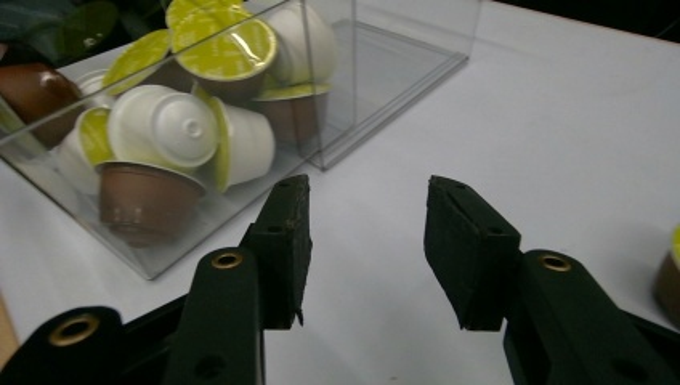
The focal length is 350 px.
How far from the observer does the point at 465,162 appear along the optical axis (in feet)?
0.752

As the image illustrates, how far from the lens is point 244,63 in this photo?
0.579 ft

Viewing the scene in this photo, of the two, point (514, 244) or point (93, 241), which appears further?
point (93, 241)

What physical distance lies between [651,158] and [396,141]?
0.164 m

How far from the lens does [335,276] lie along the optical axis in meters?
0.179

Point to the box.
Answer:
(385, 79)

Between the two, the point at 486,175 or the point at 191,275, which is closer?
the point at 191,275

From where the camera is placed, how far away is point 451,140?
0.244 meters

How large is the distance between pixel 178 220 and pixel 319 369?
9.8cm

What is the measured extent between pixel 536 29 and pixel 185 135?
357mm

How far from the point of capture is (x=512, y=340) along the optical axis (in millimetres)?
73

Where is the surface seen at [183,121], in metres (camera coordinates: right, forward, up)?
(-0.072, 0.161, 0.033)

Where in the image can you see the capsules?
(164, 127)

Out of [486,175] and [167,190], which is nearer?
[167,190]

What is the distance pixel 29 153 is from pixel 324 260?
0.422 feet

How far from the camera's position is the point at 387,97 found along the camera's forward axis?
0.889 ft

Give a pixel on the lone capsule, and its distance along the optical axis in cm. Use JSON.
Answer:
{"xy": [671, 281], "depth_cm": 15.7}

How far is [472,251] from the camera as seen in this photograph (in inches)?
3.05

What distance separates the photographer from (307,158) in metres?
0.229

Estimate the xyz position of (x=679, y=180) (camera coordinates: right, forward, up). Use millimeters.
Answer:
(206, 211, 7)
